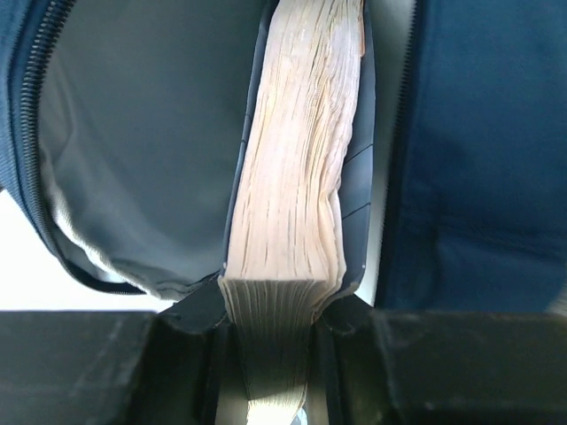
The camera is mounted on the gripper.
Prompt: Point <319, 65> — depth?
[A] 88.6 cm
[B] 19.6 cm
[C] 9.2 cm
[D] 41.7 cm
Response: [C]

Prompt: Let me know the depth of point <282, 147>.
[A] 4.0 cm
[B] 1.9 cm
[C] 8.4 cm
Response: [C]

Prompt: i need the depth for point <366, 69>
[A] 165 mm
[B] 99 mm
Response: [B]

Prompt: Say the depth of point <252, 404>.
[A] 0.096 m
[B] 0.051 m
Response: [A]

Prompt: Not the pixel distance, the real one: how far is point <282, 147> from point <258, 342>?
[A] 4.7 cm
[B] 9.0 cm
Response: [A]

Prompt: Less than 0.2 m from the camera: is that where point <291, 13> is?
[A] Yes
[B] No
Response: [A]

